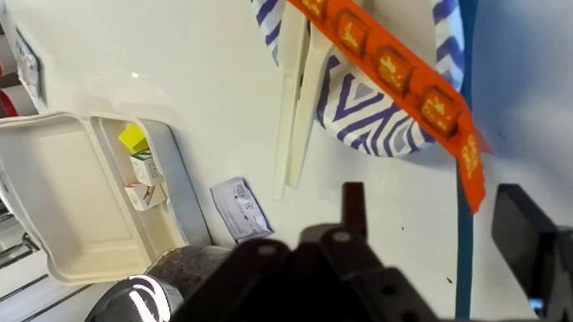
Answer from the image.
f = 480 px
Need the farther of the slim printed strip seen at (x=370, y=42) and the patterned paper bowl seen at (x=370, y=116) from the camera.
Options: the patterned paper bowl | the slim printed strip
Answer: the patterned paper bowl
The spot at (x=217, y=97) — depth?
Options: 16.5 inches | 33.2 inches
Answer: 16.5 inches
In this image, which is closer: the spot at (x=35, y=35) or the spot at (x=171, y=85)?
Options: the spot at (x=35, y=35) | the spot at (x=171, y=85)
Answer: the spot at (x=171, y=85)
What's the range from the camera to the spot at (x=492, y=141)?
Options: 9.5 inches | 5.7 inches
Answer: 9.5 inches
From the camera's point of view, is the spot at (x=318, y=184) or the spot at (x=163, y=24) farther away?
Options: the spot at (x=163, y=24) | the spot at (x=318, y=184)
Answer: the spot at (x=163, y=24)
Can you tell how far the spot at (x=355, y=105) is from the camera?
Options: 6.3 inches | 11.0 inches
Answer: 11.0 inches
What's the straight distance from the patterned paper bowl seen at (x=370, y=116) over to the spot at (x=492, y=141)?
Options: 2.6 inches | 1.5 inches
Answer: 2.6 inches
